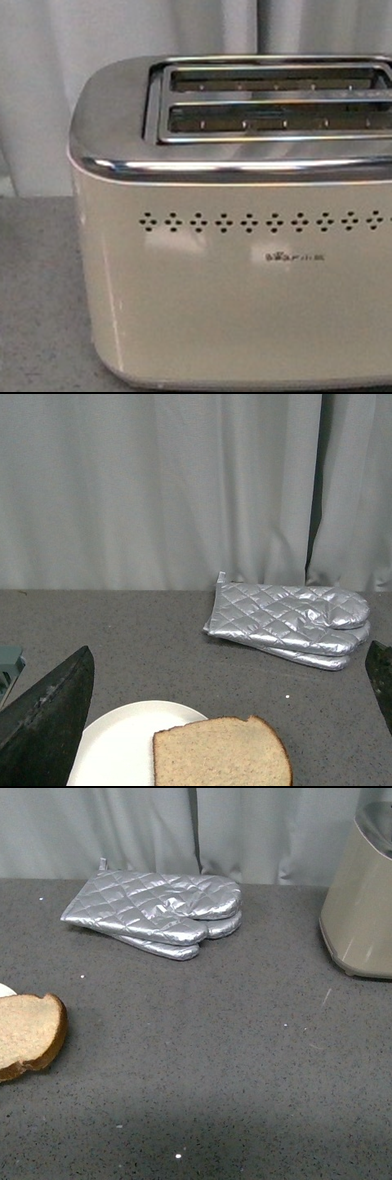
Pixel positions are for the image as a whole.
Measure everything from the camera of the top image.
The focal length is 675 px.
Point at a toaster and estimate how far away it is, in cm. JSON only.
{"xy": [291, 218], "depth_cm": 35.3}
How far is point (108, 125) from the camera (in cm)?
37.6
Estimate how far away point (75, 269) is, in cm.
55.1
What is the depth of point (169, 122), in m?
0.379
